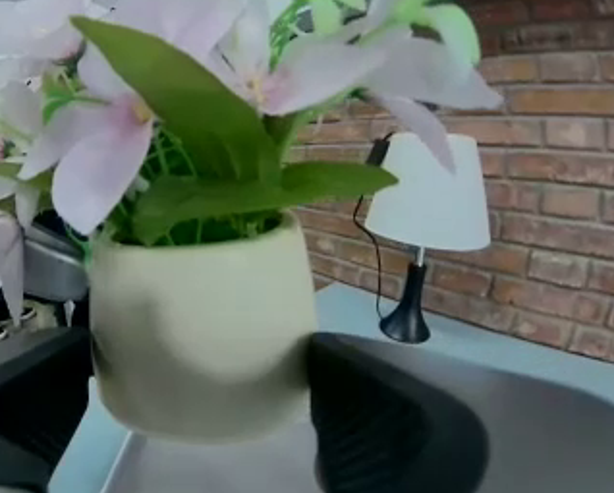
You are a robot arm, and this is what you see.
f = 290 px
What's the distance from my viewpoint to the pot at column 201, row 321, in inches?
It's about 2.7 in away.
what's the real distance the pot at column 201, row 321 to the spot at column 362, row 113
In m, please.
It's about 0.702 m.
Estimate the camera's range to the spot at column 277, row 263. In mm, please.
Roughly 79 mm.
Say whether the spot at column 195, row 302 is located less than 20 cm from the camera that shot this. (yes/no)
yes
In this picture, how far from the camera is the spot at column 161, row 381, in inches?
The camera is 2.7 in from the spot at column 161, row 381.
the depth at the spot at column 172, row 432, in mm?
Close to 73 mm.
